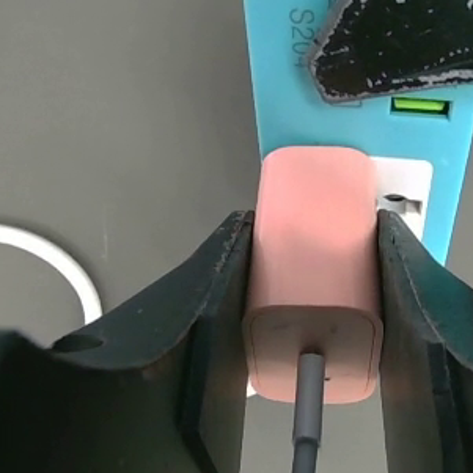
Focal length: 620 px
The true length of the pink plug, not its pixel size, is four centimetres.
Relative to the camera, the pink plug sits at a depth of twelve centimetres.
